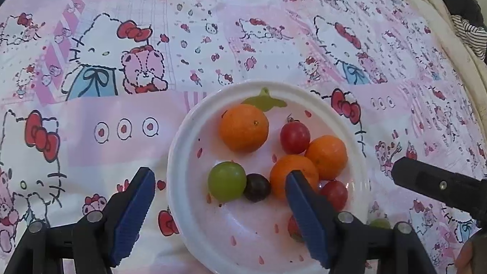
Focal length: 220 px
[INFO] the green grape breadth: 31 millimetres.
[INFO] dist the green grape near x=226, y=181 to the cartoon-cat bedsheet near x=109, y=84: 134 millimetres.
